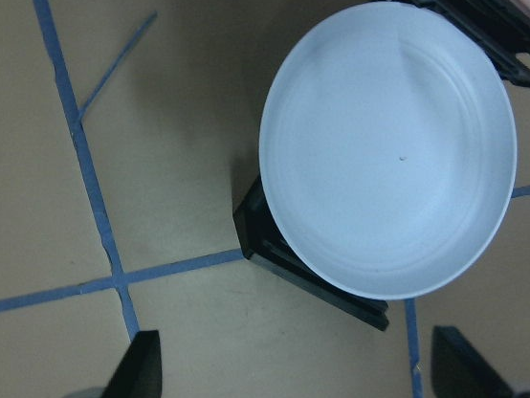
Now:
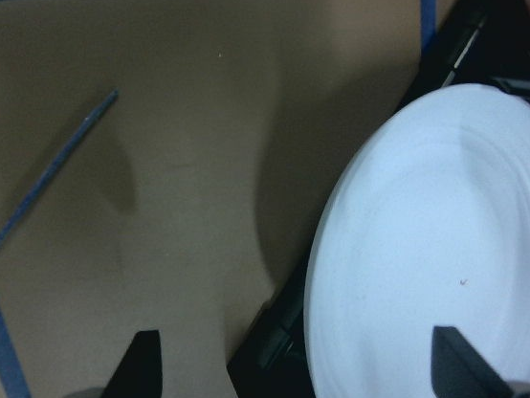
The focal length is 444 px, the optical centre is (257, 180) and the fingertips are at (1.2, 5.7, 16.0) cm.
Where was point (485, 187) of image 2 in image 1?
[425, 89]
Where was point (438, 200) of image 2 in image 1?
[381, 94]
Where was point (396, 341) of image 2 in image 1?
[344, 192]
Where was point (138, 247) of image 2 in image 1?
[171, 119]
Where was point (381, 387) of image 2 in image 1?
[330, 221]
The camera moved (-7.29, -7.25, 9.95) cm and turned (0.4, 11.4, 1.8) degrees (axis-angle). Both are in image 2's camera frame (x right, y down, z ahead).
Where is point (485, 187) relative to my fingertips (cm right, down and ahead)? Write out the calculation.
Match in image 1: (425, 89)
Lens distortion: small
Corrected for the turn = (425, 89) rotated by (-0.4, -11.4, -1.8) degrees = (327, 93)
Parallax in x = 327 − 485 = -158 px
Pixels from centre = 327 − 257 = 70 px
Depth = (focal length × move right − pixels from centre × move ahead) / parallax = (444 × (-7.29) − 70 × 9.95) / (-158) = (-3236.76 − 696.5) / (-158) = -3933.26 / (-158) = 24.9 cm
Right of the camera = (x − centre x) × depth / focal length = (485 − 257) × 24.9 / 444 = 12.8 cm
Down from the camera = (y − centre y) × depth / focal length = (187 − 180) × 24.9 / 444 = 0.4 cm
Offset = (right, down, depth) − fingertips = (12.8, 0.4, 24.9) − (1.2, 5.7, 16.0) = (11.6, -5.3, 8.9) cm
Is that point where the fingertips would close? no
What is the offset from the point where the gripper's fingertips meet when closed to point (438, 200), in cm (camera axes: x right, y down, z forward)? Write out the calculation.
Match in image 1: (381, 94)
Lens distortion: small
Corrected for the turn = (381, 94) rotated by (-0.4, -11.4, -1.8) degrees = (287, 98)
Parallax in x = 287 − 438 = -151 px
Pixels from centre = 287 − 257 = 30 px
Depth = (focal length × move right − pixels from centre × move ahead) / parallax = (444 × (-7.29) − 30 × 9.95) / (-151) = (-3236.76 − 298.5) / (-151) = -3535.26 / (-151) = 23.4 cm
Right of the camera = (x − centre x) × depth / focal length = (438 − 257) × 23.4 / 444 = 9.5 cm
Down from the camera = (y − centre y) × depth / focal length = (200 − 180) × 23.4 / 444 = 1.1 cm
Offset = (right, down, depth) − fingertips = (9.5, 1.1, 23.4) − (1.2, 5.7, 16.0) = (8.3, -4.6, 7.4) cm
Is that point where the fingertips would close? no
